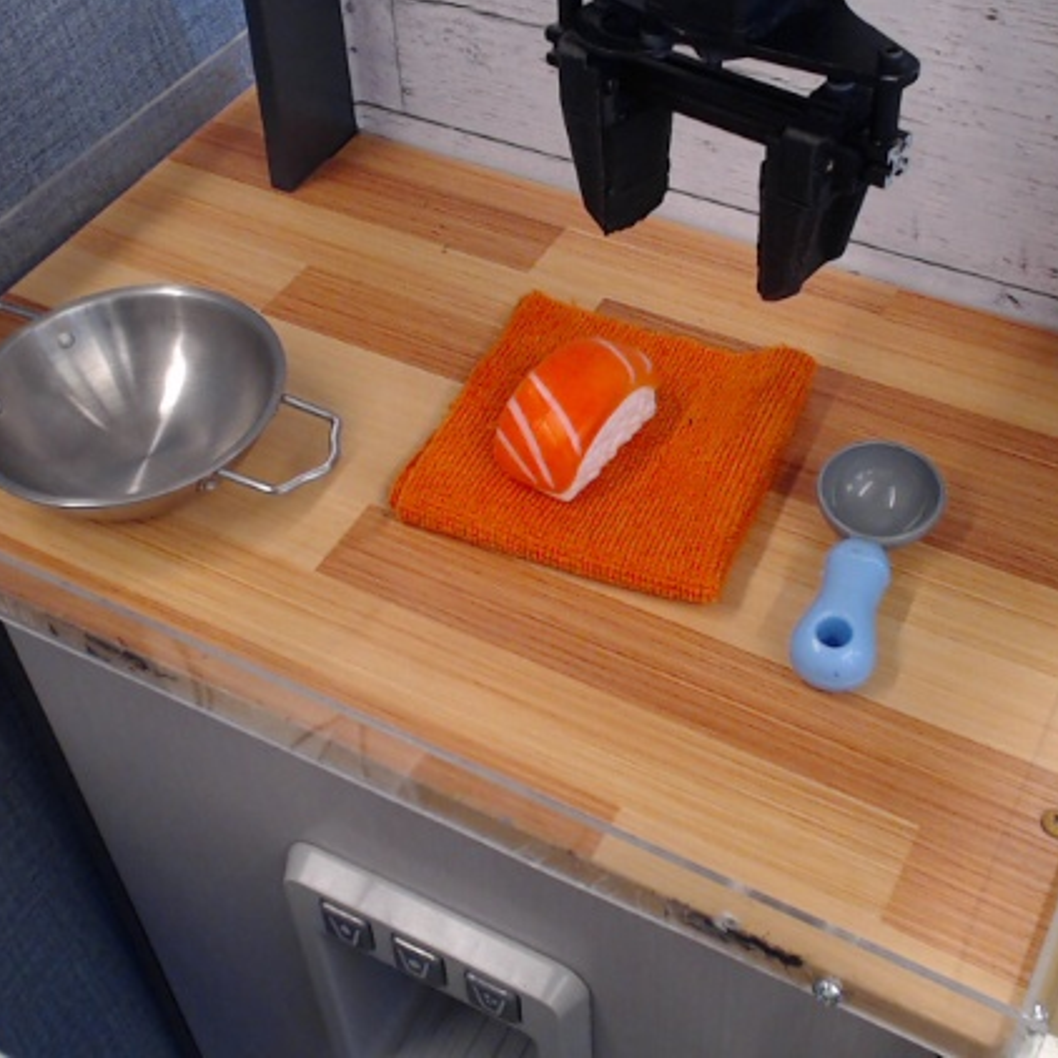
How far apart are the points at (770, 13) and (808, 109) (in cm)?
2.3
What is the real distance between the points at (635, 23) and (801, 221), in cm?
7.1
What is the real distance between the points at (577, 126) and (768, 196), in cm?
5.8
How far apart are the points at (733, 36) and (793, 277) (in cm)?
6.0
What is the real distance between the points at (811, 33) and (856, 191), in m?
0.043
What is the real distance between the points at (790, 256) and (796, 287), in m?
0.010
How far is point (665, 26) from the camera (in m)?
0.351
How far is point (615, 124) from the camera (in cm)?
38.7
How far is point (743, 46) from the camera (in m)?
0.342
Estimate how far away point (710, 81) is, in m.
0.366
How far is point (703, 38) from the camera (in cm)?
34.6
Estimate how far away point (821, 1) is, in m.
0.355
